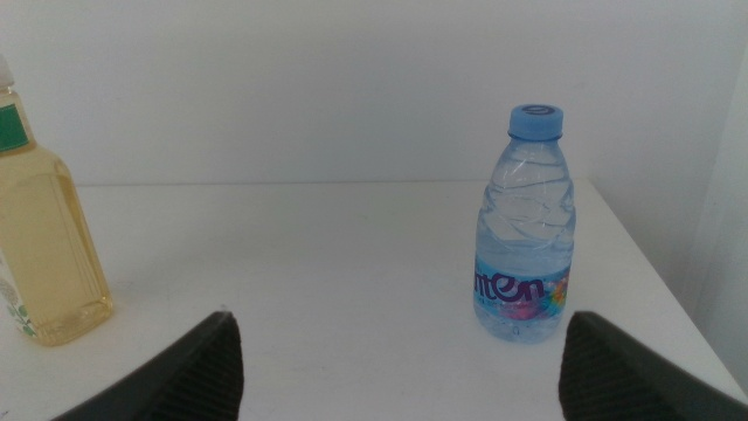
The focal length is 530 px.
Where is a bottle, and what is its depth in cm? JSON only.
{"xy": [528, 214], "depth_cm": 33.2}
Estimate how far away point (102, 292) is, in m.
0.411
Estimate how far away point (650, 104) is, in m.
0.585
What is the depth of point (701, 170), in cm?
61.8
